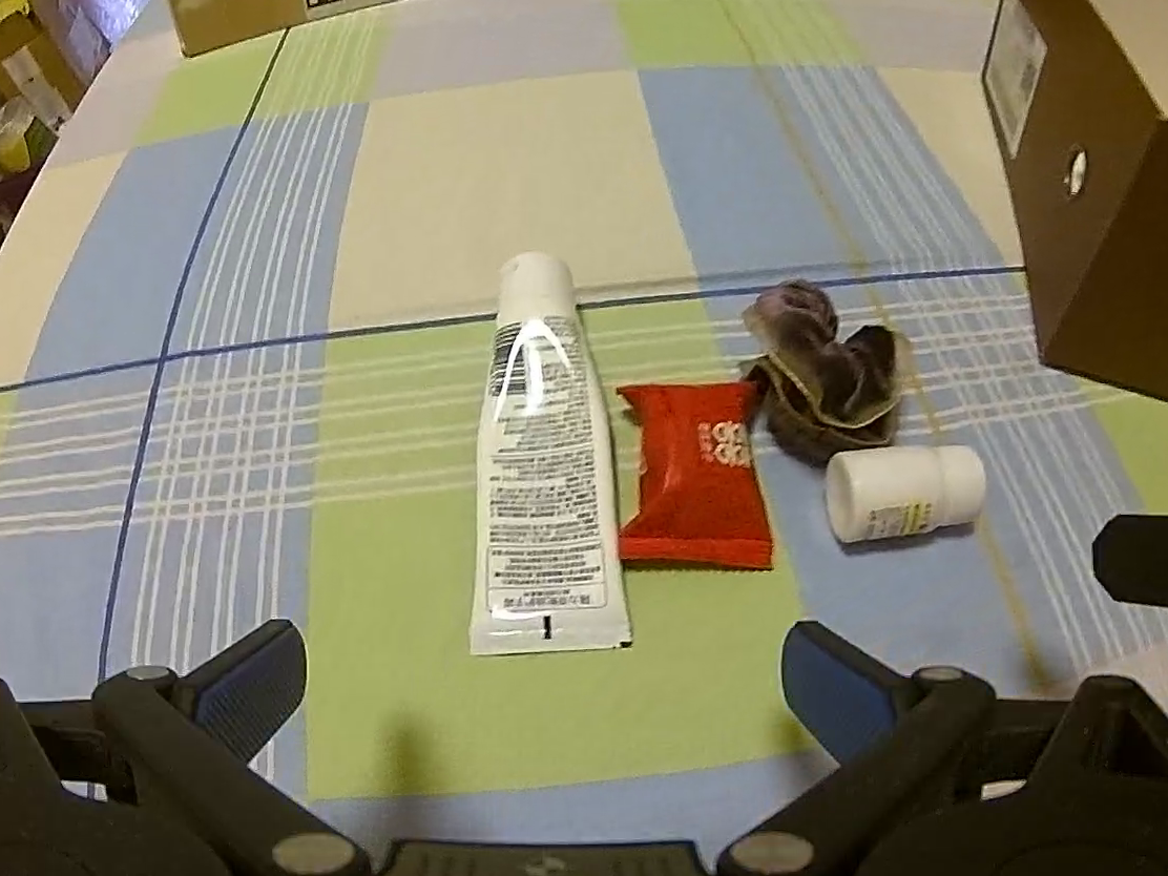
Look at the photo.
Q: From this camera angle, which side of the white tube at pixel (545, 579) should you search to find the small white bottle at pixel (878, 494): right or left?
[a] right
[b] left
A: a
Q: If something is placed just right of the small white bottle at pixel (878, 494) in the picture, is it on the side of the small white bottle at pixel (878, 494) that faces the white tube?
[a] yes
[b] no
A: b
